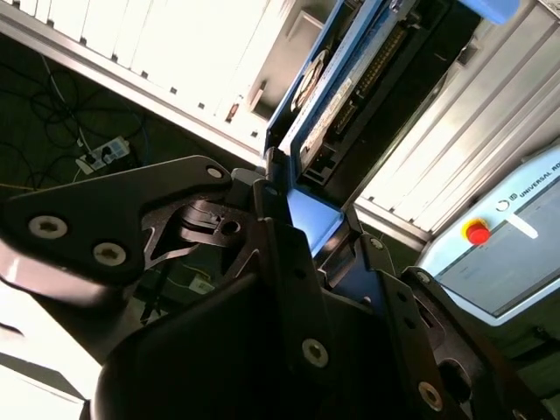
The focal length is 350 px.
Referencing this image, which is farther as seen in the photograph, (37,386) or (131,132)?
(131,132)

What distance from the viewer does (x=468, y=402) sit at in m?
0.09

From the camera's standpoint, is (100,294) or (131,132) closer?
(100,294)

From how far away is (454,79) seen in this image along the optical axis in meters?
0.43

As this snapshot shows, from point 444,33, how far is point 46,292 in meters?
0.13

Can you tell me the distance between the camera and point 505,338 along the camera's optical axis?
1920mm

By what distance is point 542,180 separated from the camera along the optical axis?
1.506 ft

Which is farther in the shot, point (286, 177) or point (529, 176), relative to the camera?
point (529, 176)

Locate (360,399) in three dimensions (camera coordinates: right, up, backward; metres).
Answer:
(0.016, -0.038, -0.069)

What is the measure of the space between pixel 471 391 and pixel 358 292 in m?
0.04

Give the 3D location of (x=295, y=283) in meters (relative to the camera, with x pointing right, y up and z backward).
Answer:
(0.004, -0.018, -0.081)

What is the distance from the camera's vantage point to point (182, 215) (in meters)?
0.10

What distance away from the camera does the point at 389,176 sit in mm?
505

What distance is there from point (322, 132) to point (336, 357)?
87 millimetres

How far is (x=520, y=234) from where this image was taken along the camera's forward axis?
0.51m

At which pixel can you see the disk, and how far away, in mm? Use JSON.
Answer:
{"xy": [346, 87], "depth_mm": 126}

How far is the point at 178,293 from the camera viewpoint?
1.78 metres

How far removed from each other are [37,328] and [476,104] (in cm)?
51.1
